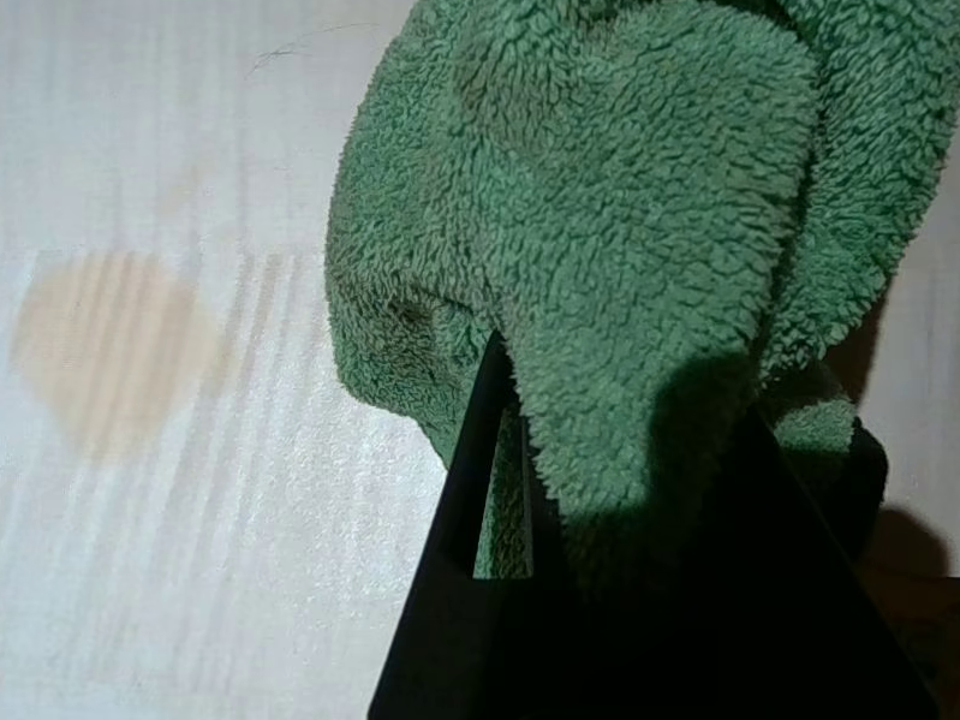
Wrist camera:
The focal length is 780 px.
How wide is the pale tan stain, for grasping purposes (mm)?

60 mm

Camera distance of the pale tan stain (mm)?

246 mm

